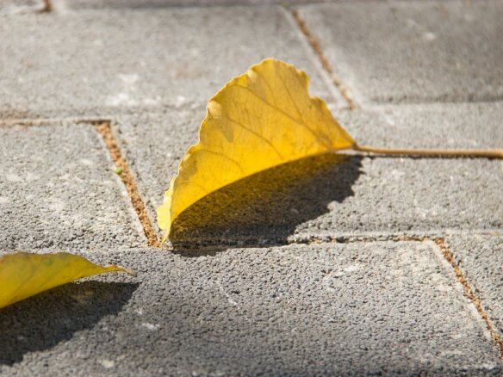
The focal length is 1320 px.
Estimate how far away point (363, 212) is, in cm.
51.3
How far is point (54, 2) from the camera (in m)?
0.657
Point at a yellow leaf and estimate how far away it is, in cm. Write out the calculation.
Location: (251, 134)
Edges: (157, 210), (308, 95)
Apparent span = √((308 − 157)² + (210 − 95)²) = 190 px
True span ≈ 7.2 cm
Depth = focal length × true span / apparent span = 1320 × 7.2 / 190 = 50.0 cm
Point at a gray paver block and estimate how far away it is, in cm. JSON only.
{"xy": [220, 324], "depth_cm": 45.1}
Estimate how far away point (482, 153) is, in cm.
55.8
